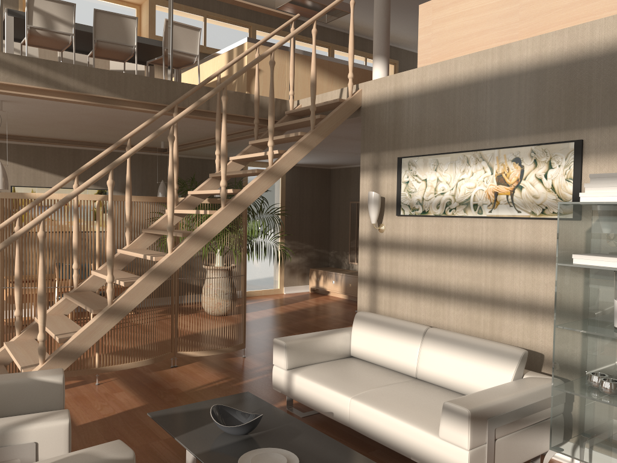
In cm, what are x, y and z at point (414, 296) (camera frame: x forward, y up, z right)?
(435, -53, 86)

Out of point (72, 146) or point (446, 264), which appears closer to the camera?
point (446, 264)

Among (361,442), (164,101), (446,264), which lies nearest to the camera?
(361,442)

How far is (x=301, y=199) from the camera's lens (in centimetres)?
1008

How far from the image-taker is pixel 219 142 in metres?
5.04

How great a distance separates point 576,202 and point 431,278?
1667 mm

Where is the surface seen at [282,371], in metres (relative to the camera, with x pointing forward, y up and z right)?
(3.92, -1.02, -0.19)

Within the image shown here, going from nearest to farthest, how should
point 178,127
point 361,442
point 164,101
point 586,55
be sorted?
point 586,55
point 361,442
point 164,101
point 178,127

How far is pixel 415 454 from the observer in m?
2.88

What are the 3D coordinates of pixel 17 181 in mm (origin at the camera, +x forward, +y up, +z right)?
(7239, 673, -3947)

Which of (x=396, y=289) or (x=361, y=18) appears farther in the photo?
(x=361, y=18)

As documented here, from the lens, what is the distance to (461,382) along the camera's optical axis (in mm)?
3371

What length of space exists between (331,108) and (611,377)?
328 cm

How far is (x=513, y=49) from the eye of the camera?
362 centimetres

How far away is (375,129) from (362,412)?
2.50 metres

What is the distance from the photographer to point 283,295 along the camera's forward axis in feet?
31.8

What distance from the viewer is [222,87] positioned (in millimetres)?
4018

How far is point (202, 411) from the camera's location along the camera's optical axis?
3.26m

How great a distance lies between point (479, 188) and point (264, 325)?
4.06 meters

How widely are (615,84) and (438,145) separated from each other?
1311 mm

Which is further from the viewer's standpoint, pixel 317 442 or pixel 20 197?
pixel 20 197

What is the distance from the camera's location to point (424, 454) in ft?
9.27

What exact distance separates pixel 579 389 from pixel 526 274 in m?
0.99
